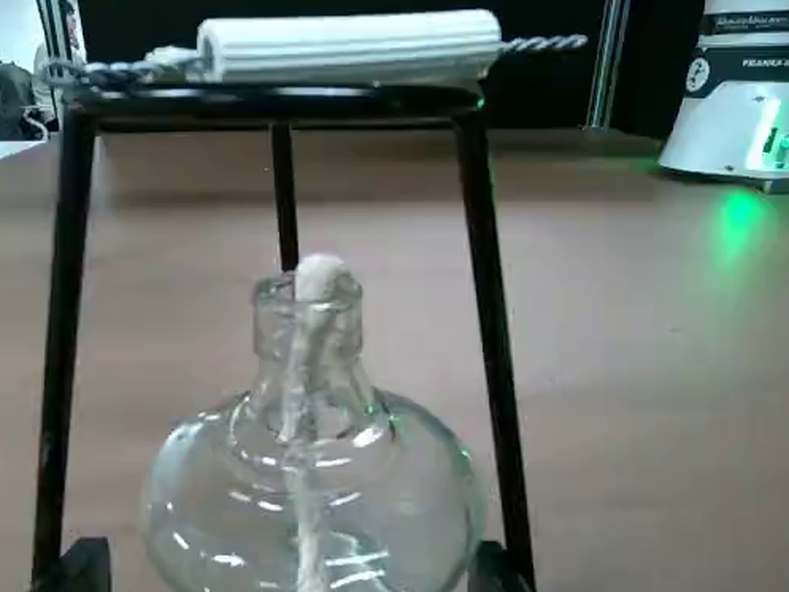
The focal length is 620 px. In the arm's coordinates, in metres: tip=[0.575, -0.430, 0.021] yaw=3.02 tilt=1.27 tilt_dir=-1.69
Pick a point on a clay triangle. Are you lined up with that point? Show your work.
Clay triangle: at (350, 46)
Where the gripper would land, going straight down: (294, 548)
Gap right in the image ≈ 0.015 m
Gap up in the image ≈ -0.005 m (measured parallel to the ground, though from here the point appears above the landing spot)
Image right, in the arm's axes = (cos(yaw), sin(yaw)) = (cos(3.02), sin(3.02)) = (-0.993, 0.121)
Image up, in the arm's axes = (-sin(yaw), cos(yaw)) = (-0.121, -0.993)
Move = gap right × image right + gap up × image up = 0.015 × (-0.993, 0.121) + (-0.005) × (-0.121, -0.993) = (-0.014, 0.007) m
Target = tip + move = (0.575, -0.430) + (-0.014, 0.007) = (0.561, -0.423) m
Distance to move = √((-0.014)² + 0.007²) = 0.016 m
Lined up (within 0.02 m)? 0.016 < 0.02, so yes
